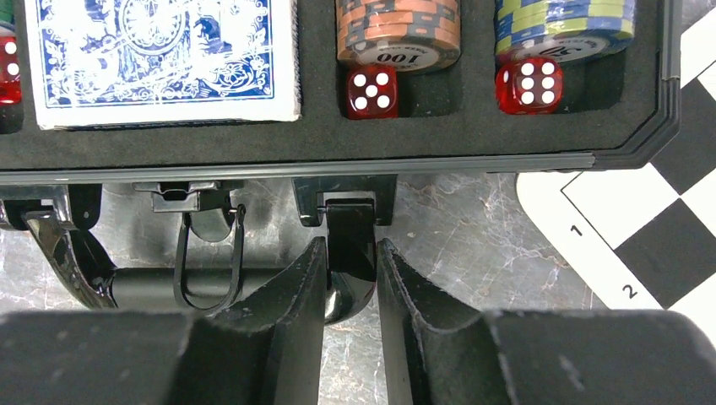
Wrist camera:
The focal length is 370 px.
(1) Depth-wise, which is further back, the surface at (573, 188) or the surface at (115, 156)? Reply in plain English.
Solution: Depth comparison of the surface at (573, 188) and the surface at (115, 156): the farther is the surface at (573, 188).
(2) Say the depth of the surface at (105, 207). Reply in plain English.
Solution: Along the camera's viewing axis, the surface at (105, 207) is 186mm out.
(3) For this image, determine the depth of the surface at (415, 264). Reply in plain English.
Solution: From the lens, the surface at (415, 264) is about 175mm away.
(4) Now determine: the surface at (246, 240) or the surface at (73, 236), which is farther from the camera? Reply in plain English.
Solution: Of the surface at (246, 240) and the surface at (73, 236), the more distant from the viewpoint is the surface at (246, 240).
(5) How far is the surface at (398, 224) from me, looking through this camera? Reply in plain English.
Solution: The range from the camera to the surface at (398, 224) is 174mm.
